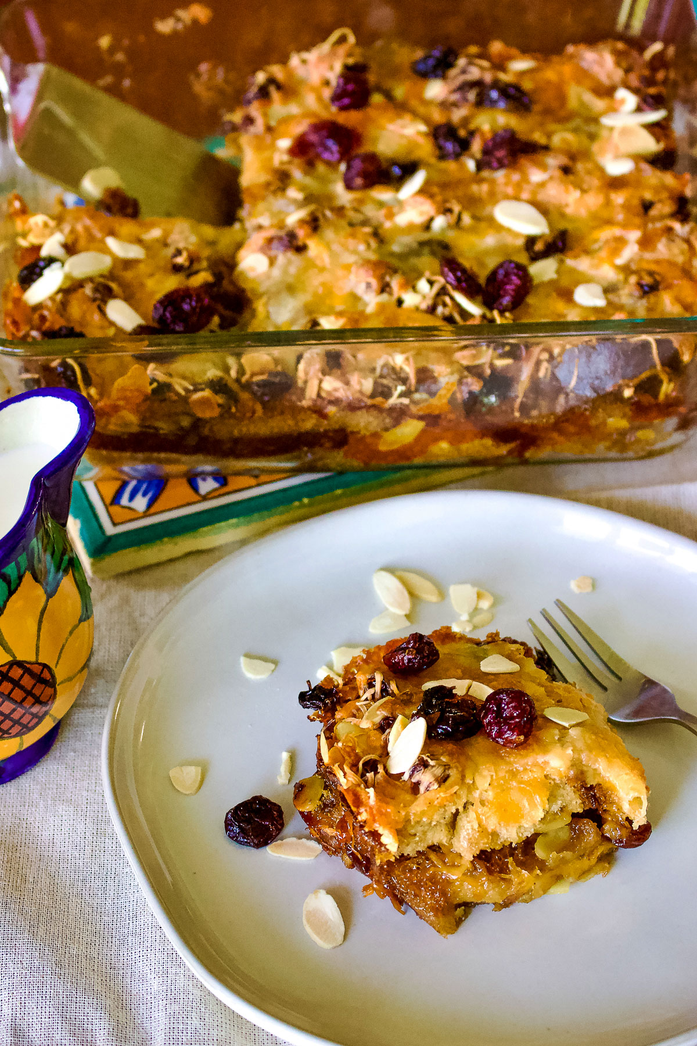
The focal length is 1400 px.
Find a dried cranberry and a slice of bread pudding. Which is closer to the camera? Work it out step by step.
Dried cranberry: pixel (324, 142), depth ≈ 49.5 cm
Slice of bread pudding: pixel (466, 775), depth ≈ 32.9 cm
Comparison: 32.9 < 49.5
Answer: slice of bread pudding
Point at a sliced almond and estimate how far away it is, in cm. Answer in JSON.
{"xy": [323, 920], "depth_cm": 33.5}
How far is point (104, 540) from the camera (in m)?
0.433
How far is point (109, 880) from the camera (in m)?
0.356
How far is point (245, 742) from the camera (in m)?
0.373
